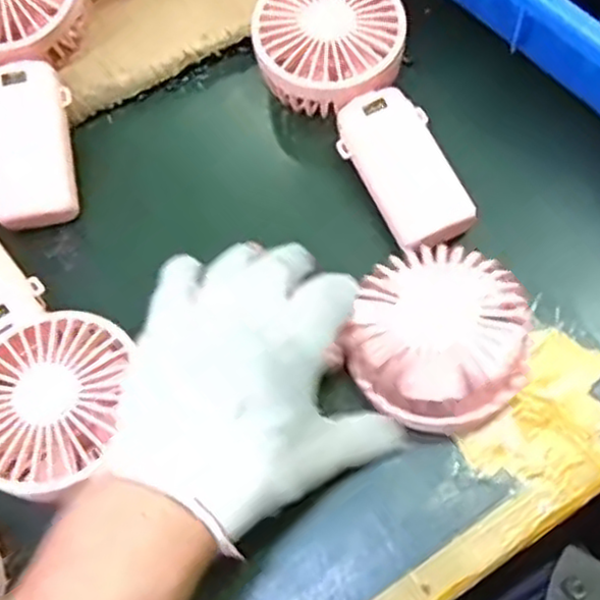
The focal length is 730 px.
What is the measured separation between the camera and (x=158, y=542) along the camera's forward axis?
261 millimetres

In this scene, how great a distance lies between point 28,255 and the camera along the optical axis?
426mm

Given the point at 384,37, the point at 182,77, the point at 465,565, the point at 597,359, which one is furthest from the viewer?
the point at 182,77

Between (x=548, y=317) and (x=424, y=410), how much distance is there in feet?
0.318

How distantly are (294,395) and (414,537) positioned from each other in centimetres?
9.5

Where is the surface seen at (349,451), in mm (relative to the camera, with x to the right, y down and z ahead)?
(23, 70, 335)

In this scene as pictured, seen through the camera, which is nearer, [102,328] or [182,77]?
[102,328]

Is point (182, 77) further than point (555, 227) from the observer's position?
Yes

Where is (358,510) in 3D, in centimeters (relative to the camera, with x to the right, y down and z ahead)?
(2.8, 10.1, 34.7)

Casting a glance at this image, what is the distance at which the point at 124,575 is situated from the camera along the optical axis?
0.838 ft

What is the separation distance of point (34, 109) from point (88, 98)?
0.141 ft

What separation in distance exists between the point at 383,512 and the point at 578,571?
0.167 m

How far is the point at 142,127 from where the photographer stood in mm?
460

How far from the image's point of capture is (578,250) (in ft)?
1.283

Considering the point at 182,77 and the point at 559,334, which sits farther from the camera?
the point at 182,77

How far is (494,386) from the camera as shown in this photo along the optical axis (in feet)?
1.066

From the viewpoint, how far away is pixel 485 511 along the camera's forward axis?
1.118 feet

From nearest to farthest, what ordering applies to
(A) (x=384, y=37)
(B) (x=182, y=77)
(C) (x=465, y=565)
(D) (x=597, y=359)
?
(C) (x=465, y=565)
(D) (x=597, y=359)
(A) (x=384, y=37)
(B) (x=182, y=77)

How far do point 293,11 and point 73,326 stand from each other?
0.728 feet

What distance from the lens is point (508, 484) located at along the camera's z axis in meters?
0.345

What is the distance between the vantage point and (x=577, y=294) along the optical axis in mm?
381

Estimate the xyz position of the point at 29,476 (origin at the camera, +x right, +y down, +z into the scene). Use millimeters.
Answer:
(-119, 78, 324)

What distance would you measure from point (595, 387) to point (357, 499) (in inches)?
5.22
